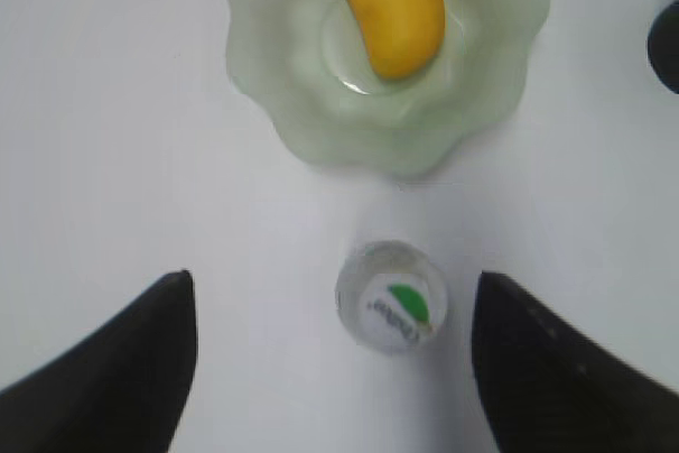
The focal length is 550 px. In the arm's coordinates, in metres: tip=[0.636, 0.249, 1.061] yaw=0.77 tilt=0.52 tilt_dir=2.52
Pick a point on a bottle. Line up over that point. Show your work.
Bottle: pixel (391, 293)
Going straight down, the gripper lands at: (353, 277)
Error right in the picture ≈ 0.016 m
Error up in the picture ≈ -0.005 m
Picture right, in the arm's axes = (cos(yaw), sin(yaw)) = (cos(0.77), sin(0.77)) = (0.718, 0.696)
Picture up, in the arm's axes = (-sin(yaw), cos(yaw)) = (-0.696, 0.718)
Move = error right × picture right + error up × picture up = 0.016 × (0.718, 0.696) + (-0.005) × (-0.696, 0.718) = (0.015, 0.008) m
New position = tip + move = (0.636, 0.249) + (0.015, 0.008) = (0.651, 0.257) m
Distance to move = √(0.015² + 0.008²) = 0.017 m
Lined up before moving (within 0.02 m)? 0.017 < 0.02, so yes
